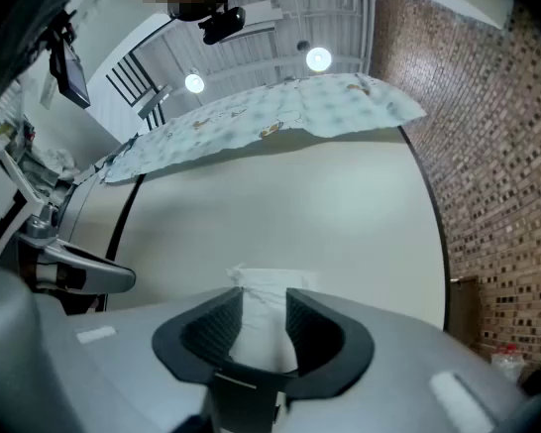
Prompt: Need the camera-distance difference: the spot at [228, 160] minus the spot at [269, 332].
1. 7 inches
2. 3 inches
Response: 1

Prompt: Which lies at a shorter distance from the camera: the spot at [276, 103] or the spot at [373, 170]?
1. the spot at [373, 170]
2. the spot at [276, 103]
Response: 1

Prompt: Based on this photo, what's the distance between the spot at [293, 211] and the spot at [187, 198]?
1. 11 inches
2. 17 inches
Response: 1

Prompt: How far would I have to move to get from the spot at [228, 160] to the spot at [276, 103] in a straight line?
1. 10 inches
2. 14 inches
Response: 1

